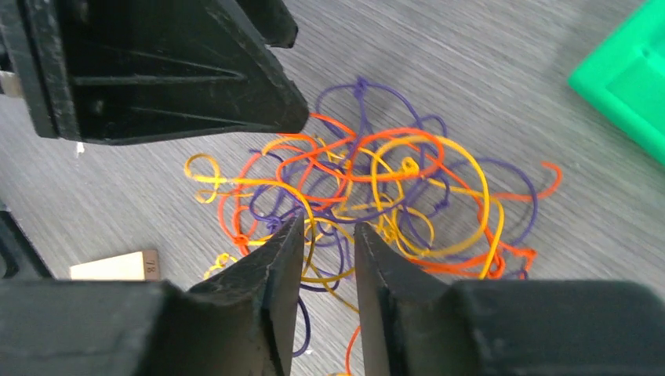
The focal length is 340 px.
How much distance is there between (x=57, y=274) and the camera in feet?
0.966

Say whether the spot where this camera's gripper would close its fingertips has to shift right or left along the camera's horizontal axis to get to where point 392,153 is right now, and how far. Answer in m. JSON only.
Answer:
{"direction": "right", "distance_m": 0.039}

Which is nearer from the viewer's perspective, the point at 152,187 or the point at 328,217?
the point at 328,217

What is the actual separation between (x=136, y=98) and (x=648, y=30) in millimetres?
191

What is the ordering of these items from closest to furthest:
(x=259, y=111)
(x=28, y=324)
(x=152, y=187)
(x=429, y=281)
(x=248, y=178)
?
(x=28, y=324)
(x=429, y=281)
(x=259, y=111)
(x=248, y=178)
(x=152, y=187)

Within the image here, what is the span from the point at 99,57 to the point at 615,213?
230 mm

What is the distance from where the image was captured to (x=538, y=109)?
0.189 m

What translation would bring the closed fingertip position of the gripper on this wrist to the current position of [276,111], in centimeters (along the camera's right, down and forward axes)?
(-1.9, -4.6, -2.1)

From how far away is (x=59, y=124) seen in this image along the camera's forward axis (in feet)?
0.314

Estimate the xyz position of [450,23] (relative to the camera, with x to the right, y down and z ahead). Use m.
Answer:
(0.072, -0.104, 0.210)

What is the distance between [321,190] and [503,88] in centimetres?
12.6

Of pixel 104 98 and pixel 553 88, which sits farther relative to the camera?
pixel 553 88

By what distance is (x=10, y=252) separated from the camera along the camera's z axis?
0.314m

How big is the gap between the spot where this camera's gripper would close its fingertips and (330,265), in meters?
0.076

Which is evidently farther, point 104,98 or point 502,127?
point 502,127

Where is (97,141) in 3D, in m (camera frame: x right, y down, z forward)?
(-0.073, -0.015, 0.103)

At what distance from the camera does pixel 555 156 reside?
18.4 centimetres

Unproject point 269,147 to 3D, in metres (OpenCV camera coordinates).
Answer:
(-0.046, -0.030, 0.241)

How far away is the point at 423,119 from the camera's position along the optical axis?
20.9cm

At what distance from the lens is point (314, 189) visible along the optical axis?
0.227m

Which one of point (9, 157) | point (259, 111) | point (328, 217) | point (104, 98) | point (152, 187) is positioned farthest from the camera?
point (9, 157)

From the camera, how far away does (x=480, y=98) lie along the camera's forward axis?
0.200 m

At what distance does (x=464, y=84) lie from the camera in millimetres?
203

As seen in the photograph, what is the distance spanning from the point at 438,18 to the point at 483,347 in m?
0.225

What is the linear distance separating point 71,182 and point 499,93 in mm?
352

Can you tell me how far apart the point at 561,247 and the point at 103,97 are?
214mm

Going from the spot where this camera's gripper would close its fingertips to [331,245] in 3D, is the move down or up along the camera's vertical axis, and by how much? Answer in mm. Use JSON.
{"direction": "down", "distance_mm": 20}
